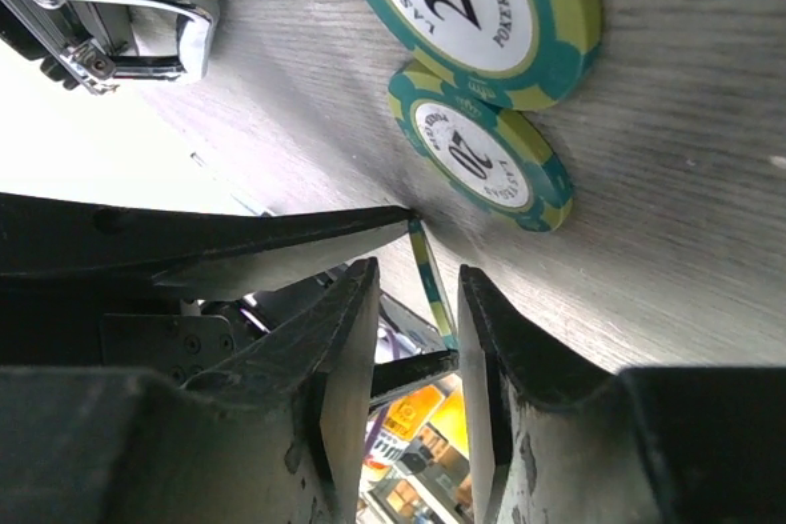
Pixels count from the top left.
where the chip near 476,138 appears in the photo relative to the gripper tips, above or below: above
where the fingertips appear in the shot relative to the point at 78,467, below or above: above
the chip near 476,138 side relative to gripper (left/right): right
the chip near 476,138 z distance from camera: 4 inches
